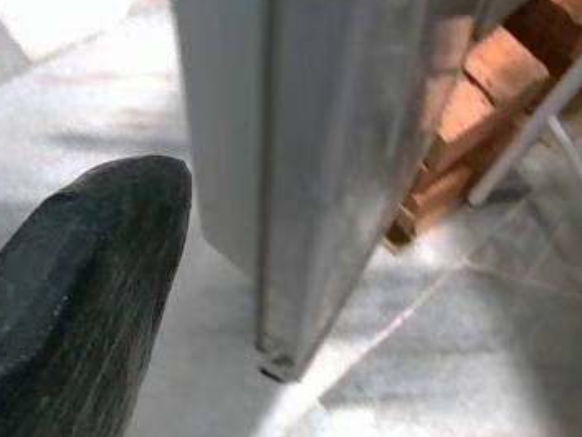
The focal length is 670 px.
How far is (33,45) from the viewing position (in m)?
1.029

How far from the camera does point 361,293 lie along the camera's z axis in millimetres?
858

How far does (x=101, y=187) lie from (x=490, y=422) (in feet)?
2.607

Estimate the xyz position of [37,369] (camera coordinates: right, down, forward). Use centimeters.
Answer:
(-2.2, 1.3, 6.2)

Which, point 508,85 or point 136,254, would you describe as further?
point 508,85

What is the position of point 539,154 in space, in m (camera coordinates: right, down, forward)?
(0.371, -0.095, 0.969)

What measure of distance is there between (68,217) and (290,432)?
0.745m

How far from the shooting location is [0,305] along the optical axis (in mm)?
64

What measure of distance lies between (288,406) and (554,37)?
0.586 metres

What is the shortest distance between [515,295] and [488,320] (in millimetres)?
52

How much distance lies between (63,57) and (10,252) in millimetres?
1029

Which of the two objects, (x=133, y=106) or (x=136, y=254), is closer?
(x=136, y=254)

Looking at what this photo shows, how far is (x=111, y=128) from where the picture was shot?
0.959 metres

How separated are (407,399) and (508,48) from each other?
1.443 ft

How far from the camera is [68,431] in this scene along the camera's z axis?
0.227 ft

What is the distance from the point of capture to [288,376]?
661mm

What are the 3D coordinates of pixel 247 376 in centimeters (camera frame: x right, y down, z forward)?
(-4.9, 18.0, 80.7)

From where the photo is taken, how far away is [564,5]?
0.834 m

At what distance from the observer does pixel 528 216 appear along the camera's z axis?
91.9 centimetres

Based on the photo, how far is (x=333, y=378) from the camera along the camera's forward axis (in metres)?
0.809
